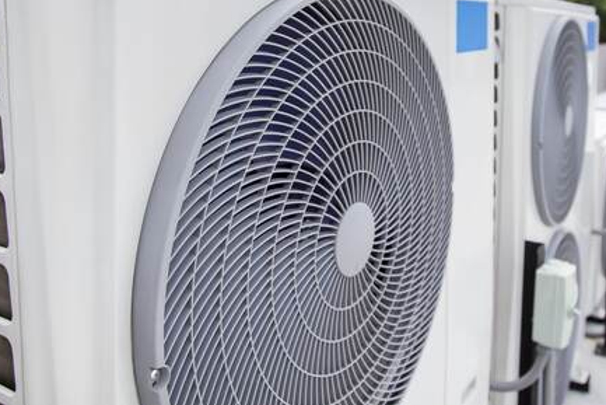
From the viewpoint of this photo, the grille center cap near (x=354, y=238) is 1177 mm away.
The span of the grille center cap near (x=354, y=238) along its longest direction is 110 mm.
